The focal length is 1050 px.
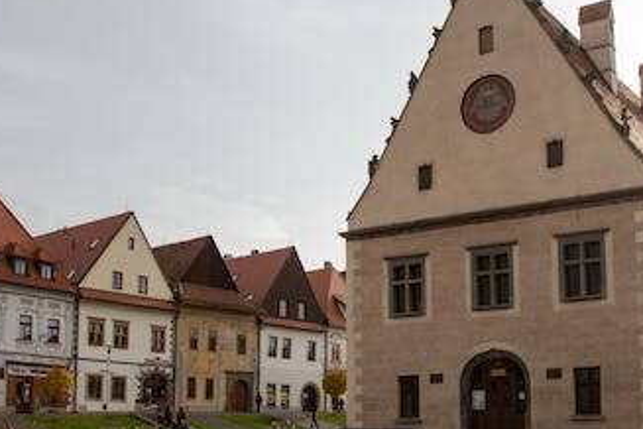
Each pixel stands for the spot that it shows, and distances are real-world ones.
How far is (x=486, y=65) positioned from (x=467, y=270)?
684cm

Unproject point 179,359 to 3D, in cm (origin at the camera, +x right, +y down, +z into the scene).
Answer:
(-917, 938, 6900)

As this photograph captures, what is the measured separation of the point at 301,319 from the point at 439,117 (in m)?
46.6

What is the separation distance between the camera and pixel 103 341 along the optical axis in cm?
6496

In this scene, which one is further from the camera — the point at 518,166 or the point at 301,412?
the point at 301,412

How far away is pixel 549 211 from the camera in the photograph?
32.0m

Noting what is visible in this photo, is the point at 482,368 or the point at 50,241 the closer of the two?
the point at 482,368

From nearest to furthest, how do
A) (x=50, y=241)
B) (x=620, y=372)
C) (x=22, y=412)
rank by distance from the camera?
(x=620, y=372), (x=22, y=412), (x=50, y=241)

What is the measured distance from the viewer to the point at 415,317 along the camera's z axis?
34.4 metres

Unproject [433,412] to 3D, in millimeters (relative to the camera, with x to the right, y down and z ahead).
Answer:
(3570, 6274, 33402)

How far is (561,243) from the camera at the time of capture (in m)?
31.8

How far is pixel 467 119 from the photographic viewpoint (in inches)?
1365

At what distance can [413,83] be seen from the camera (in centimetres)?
3623

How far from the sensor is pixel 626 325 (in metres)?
30.0

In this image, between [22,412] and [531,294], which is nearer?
[531,294]

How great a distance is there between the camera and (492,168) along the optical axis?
33.7m

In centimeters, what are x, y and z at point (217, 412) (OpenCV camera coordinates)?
(-687, 1308, 7029)

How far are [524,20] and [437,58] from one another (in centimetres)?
342

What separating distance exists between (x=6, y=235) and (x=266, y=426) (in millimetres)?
18962

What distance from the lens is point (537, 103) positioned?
3309cm

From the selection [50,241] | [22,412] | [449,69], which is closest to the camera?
[449,69]

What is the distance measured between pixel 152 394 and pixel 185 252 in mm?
11916

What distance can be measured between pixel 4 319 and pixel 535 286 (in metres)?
36.9
